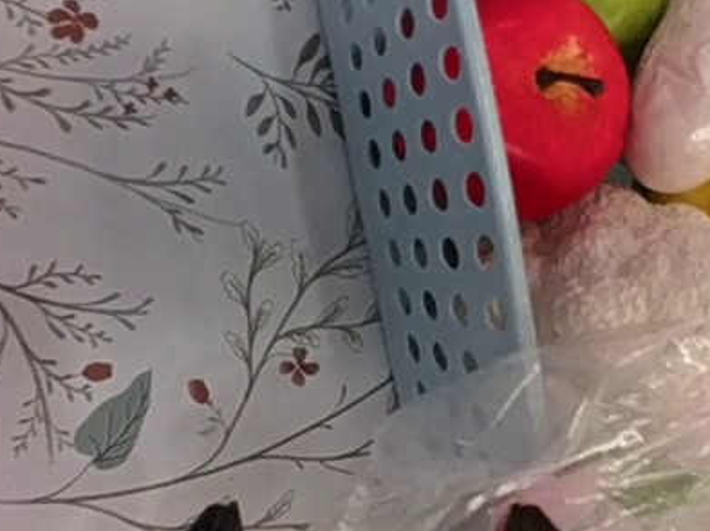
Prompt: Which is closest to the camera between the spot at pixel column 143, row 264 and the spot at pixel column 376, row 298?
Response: The spot at pixel column 143, row 264

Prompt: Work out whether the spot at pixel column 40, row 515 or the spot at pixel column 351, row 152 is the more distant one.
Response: The spot at pixel column 351, row 152

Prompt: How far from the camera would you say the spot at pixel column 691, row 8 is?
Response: 0.164 m

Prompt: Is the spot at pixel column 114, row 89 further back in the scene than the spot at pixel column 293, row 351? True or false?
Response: False

